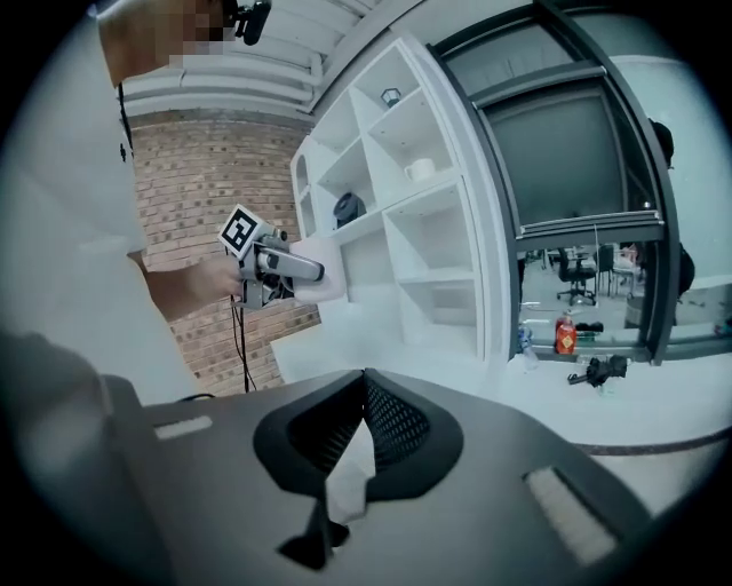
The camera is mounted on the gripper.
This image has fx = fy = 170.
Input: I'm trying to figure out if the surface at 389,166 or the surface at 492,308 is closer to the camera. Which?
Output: surface at 492,308
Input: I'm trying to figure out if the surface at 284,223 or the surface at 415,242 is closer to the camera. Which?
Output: surface at 415,242
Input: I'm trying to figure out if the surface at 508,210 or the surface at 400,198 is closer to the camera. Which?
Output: surface at 400,198
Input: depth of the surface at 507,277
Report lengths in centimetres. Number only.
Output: 72.3
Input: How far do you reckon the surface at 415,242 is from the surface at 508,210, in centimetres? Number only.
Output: 54.8
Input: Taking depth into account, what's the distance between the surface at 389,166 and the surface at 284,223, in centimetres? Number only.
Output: 85.3
